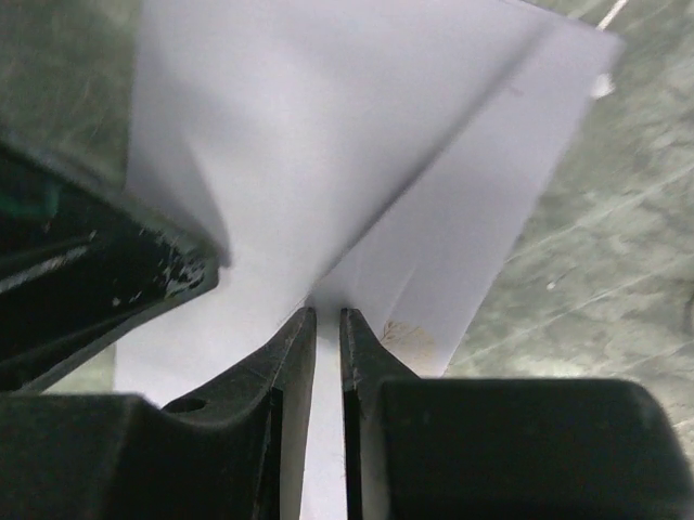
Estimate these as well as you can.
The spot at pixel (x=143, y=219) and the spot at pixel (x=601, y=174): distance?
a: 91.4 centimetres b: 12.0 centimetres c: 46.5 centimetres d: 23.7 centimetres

b

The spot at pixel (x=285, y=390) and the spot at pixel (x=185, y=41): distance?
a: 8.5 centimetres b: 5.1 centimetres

a

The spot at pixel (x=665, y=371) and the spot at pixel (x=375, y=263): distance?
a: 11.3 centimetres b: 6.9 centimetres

a

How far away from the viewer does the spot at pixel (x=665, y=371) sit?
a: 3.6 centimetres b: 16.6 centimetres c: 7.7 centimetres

b

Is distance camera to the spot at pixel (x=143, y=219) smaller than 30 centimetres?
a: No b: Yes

b

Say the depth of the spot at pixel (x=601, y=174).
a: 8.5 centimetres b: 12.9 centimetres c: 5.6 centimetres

b

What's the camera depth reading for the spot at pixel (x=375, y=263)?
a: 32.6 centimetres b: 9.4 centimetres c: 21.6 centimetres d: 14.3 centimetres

d

